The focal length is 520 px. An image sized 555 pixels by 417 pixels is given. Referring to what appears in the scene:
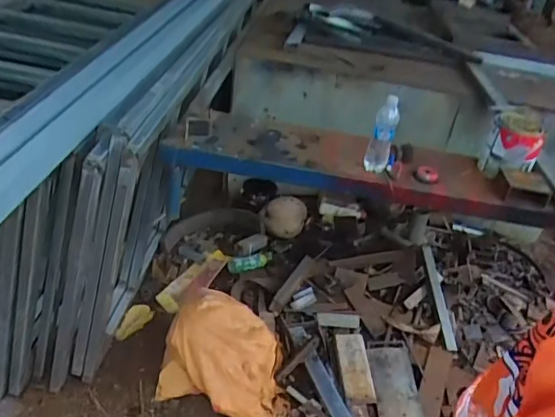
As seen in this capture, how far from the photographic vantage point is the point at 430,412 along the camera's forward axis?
5.342ft

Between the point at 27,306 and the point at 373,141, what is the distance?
1097mm

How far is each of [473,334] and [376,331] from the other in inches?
14.35

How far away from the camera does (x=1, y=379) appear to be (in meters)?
1.533

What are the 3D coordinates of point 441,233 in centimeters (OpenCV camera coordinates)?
(75.4, 11.3, 239.4)

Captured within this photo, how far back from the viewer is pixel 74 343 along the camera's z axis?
63.54 inches

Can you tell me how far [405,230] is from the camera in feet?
7.697

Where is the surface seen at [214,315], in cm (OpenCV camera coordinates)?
(-19.6, 33.6, 164.2)

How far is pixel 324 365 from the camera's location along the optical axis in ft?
5.597

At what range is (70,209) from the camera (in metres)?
1.322

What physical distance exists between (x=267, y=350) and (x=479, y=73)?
66.44 inches

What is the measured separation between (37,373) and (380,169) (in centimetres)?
122.9

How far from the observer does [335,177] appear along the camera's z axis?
1.526m

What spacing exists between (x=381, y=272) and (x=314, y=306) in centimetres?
35.1

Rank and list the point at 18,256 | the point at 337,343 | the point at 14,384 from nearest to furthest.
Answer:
the point at 18,256 → the point at 14,384 → the point at 337,343

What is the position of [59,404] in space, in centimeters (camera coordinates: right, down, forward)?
(-65.2, 58.6, 156.2)

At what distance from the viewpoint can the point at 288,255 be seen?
2.246 m

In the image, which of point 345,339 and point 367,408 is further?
point 345,339

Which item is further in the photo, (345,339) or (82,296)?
(345,339)

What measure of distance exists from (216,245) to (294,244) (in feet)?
1.125

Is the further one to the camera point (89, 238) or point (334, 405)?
point (334, 405)

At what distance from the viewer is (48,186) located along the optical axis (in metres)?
1.240

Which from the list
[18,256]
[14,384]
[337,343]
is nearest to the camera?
[18,256]
